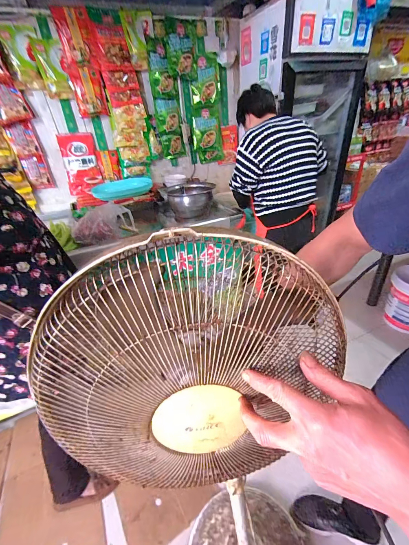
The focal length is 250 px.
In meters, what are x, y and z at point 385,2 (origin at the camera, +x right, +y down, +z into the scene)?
(0.864, -1.287, 1.214)

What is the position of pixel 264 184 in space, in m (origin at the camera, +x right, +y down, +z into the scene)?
(0.288, -0.419, 1.211)

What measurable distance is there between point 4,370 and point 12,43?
146.4 centimetres

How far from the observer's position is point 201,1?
4.332ft

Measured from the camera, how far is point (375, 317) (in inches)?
65.66

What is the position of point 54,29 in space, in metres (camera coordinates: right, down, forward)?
(-0.714, -1.158, 1.212)

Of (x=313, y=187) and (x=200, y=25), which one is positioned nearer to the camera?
(x=313, y=187)

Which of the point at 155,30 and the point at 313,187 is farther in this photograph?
the point at 155,30

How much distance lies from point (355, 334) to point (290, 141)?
49.06 inches

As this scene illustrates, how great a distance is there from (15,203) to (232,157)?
4.968 ft

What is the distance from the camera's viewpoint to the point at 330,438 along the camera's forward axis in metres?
0.21

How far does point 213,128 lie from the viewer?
1.71m

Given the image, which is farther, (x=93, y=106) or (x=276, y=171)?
(x=93, y=106)

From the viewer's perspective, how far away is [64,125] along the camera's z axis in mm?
1402

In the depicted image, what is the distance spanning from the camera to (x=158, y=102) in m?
1.52

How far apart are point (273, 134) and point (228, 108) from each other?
743 mm

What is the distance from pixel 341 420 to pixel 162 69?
1.81m

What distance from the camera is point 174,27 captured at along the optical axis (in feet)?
4.54

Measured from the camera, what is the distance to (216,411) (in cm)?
30.5

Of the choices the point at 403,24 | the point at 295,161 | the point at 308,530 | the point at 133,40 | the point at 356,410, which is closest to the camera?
the point at 356,410

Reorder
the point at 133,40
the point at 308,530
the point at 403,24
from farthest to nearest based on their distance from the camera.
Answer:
the point at 403,24 > the point at 133,40 > the point at 308,530

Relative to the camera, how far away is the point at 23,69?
1.23 m

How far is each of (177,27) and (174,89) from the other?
0.919 feet
